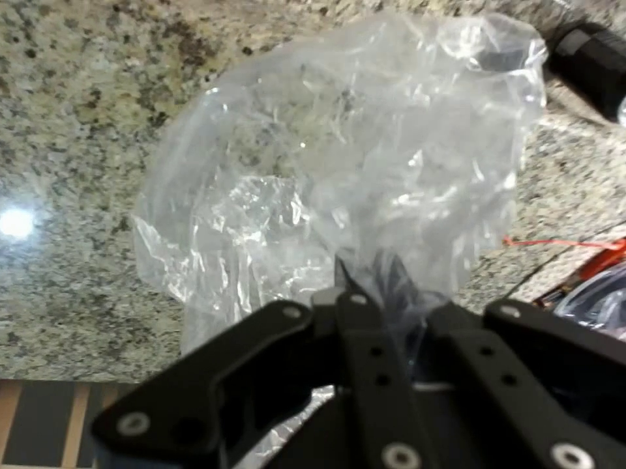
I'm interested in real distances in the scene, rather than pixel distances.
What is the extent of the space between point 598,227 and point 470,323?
0.561 metres

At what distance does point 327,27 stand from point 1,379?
0.601 m

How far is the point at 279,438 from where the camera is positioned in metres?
0.117

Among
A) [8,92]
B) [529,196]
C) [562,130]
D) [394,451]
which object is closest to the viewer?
[394,451]

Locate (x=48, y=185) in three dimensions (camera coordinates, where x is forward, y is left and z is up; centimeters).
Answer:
(40.8, 23.3, 4.3)

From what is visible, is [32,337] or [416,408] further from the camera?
[32,337]

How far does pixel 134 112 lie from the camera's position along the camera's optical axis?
37.9 cm

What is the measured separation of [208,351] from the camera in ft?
0.342

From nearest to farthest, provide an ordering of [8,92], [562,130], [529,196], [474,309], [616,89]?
1. [8,92]
2. [616,89]
3. [562,130]
4. [529,196]
5. [474,309]

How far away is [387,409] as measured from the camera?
0.262 feet

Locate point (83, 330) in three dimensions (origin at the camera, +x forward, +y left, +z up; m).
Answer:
(0.549, 0.271, -0.113)

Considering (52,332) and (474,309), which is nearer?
(52,332)

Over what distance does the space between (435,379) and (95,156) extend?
14.55 inches

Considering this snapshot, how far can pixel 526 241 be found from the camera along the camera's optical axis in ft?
1.933

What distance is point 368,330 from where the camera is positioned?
108mm

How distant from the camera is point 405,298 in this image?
0.136m

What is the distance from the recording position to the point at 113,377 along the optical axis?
623mm

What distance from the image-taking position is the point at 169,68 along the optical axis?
14.18 inches

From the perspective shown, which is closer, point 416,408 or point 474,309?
point 416,408

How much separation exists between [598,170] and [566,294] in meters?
0.211

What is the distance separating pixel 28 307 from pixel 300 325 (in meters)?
0.500

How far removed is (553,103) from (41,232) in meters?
0.495

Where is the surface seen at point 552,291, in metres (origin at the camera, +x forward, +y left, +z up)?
(0.671, -0.324, -0.078)
